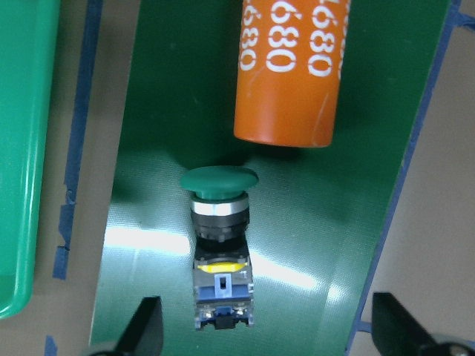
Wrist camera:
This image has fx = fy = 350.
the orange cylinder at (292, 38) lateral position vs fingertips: 0.009 meters to the right
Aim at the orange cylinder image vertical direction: up
